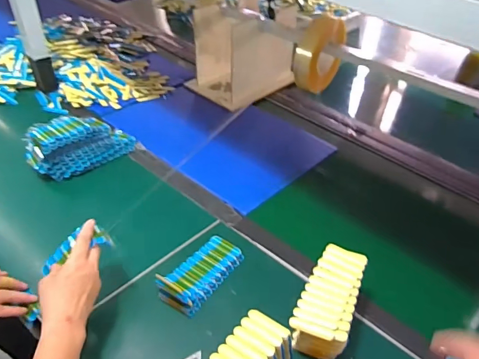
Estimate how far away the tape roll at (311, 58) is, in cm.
99.2
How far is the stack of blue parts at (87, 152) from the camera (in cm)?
86.9
